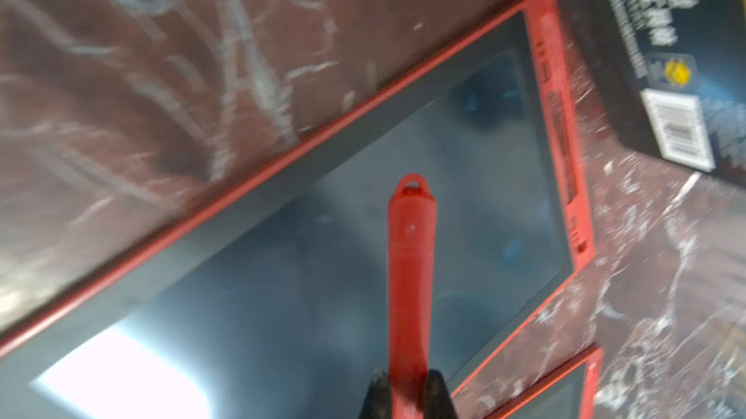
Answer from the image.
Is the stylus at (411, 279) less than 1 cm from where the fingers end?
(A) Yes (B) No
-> B
